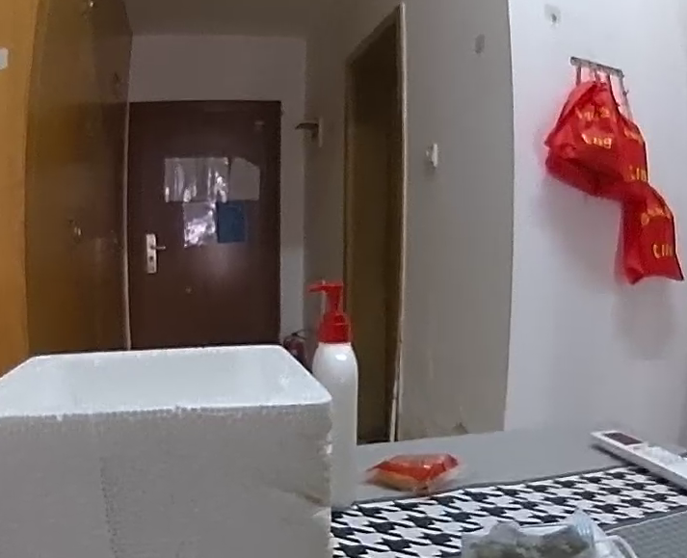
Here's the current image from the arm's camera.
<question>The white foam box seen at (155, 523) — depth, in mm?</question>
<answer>roughly 235 millimetres</answer>
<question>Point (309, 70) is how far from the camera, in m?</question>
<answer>roughly 3.944 metres</answer>
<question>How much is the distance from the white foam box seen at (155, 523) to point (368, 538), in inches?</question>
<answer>roughly 10.1 inches</answer>
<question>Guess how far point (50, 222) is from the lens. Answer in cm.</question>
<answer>roughly 163.7 centimetres</answer>
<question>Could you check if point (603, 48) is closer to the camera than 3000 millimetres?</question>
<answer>yes</answer>
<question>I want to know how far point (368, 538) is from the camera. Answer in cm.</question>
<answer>roughly 44.6 centimetres</answer>
